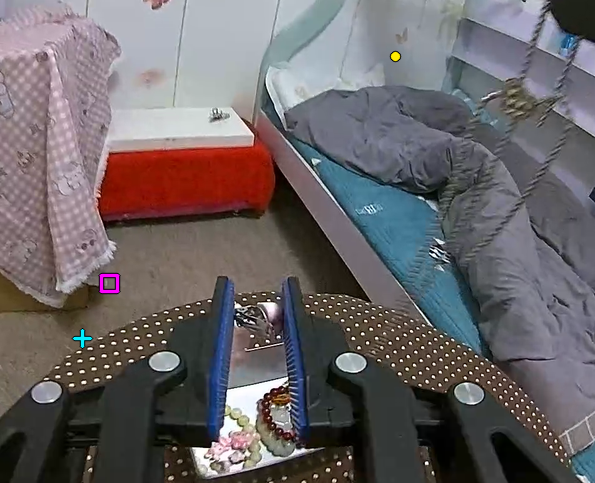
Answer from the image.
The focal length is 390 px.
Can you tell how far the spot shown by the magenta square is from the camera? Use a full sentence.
Looking through the camera, the spot shown by the magenta square is about 1211 mm away.
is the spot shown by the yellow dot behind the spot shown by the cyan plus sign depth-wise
Yes
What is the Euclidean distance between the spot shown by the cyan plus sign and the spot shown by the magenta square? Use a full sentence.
A string stretched from the spot shown by the cyan plus sign to the spot shown by the magenta square would measure 249 mm.
